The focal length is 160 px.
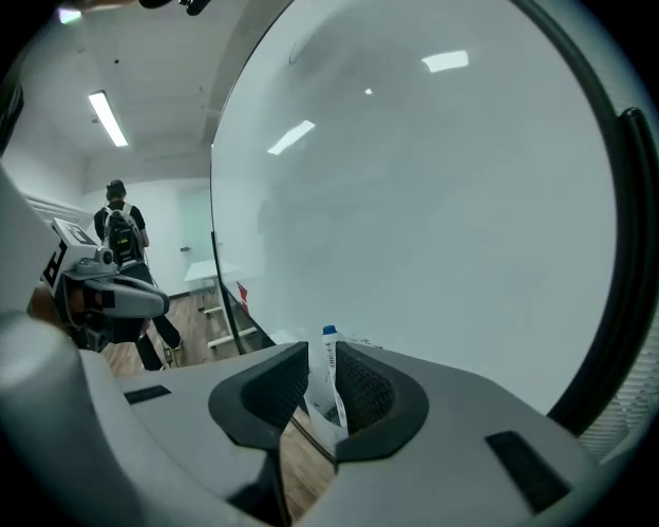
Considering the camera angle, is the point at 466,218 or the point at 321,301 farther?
the point at 321,301

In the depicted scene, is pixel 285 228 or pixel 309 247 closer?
pixel 309 247

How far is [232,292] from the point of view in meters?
0.612

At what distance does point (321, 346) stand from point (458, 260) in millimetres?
184

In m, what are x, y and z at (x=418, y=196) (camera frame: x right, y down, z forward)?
(0.057, -0.043, 0.090)

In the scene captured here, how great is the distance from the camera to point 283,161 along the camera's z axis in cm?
19.2

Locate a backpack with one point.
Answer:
(124, 240)

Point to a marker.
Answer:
[330,353]

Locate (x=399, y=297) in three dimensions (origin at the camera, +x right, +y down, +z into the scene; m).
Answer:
(0.052, 0.025, 0.112)

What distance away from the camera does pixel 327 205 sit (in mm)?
149

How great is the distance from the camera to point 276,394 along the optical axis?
6.5cm

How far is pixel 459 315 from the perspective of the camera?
0.082 metres

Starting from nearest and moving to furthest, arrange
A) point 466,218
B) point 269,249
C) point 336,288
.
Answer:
point 466,218 < point 336,288 < point 269,249

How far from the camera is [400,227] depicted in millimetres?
103

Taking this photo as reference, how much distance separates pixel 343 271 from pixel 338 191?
74mm

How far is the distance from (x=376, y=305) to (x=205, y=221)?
317.0 cm

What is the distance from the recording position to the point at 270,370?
0.064m

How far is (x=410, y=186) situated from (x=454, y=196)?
2.9 cm

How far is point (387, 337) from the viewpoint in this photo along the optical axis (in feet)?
0.406
